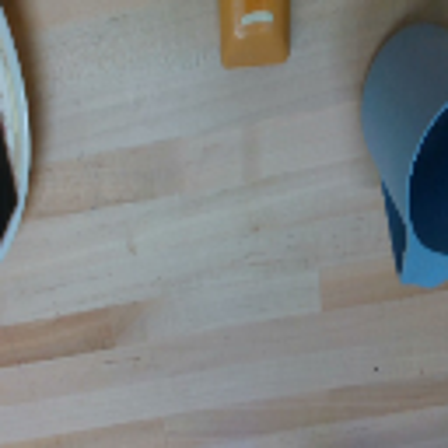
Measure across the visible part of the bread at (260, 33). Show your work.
True span ≈ 4.2 cm
Edges: (222, 33), (288, 33)
Span in the image = 288 − 222 = 66 px
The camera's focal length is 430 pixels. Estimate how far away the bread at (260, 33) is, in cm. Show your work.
Distance = focal length × true span / span in the image = 430 × 4.2 / 66 = 27.4 cm
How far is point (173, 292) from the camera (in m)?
0.377
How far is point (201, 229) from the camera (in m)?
0.356
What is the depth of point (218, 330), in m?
0.393
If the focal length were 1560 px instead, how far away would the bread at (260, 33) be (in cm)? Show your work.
Distance = focal length × true span / span in the image = 1560 × 4.2 / 66 = 99.3 cm
